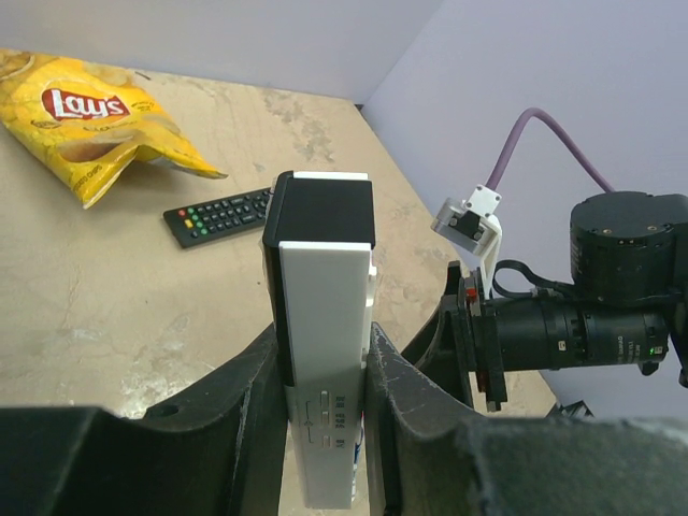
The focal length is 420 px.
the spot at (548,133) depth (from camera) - 27.2 inches.
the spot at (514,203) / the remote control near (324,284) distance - 28.8 inches.
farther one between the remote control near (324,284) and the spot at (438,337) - The spot at (438,337).
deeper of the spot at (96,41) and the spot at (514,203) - The spot at (514,203).
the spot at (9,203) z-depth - 14.7 inches.
